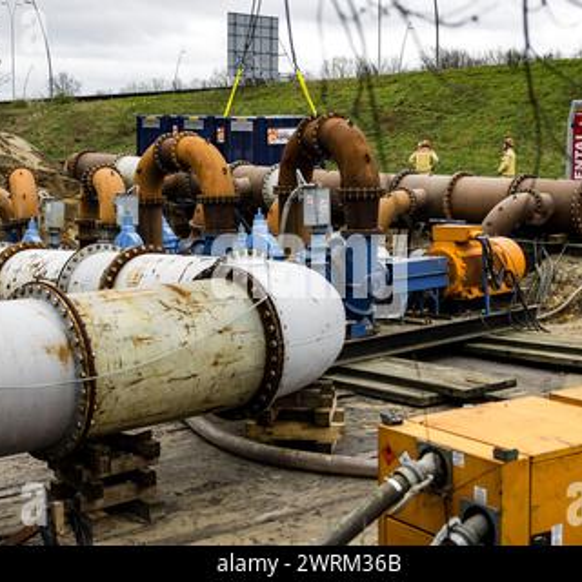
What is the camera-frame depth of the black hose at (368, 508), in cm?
412.5
